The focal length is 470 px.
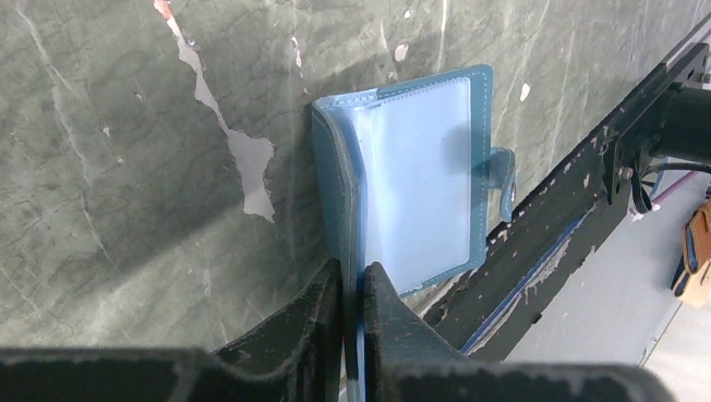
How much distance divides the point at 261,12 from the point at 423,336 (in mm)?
119

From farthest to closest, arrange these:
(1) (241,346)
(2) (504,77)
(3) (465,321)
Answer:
(3) (465,321), (2) (504,77), (1) (241,346)

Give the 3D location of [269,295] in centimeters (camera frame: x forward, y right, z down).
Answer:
(19.3, -3.5, 3.9)

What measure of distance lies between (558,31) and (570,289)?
23.1 cm

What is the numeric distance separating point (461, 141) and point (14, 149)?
158 millimetres

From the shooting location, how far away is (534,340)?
38.3 cm

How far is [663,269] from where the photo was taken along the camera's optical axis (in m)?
0.62

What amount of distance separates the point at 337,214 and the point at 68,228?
86 millimetres

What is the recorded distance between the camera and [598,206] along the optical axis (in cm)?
39.0

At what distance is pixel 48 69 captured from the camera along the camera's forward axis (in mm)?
124

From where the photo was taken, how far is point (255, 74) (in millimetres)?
161

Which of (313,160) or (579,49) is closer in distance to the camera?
(313,160)

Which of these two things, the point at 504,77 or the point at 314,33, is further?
the point at 504,77

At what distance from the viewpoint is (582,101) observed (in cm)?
32.4

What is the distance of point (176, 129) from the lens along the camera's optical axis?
149 mm

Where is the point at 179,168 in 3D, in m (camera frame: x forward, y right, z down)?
(0.153, -0.056, -0.010)

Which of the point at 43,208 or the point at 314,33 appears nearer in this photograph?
the point at 43,208

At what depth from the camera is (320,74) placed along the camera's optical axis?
0.18 meters

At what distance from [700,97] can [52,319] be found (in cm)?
47.0

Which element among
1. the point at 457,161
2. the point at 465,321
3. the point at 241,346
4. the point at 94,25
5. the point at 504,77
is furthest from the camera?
the point at 465,321

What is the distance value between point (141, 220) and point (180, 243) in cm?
1.6

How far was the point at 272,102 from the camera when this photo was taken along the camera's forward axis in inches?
6.61

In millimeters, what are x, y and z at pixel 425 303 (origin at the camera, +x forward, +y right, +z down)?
(269, 41, 59)
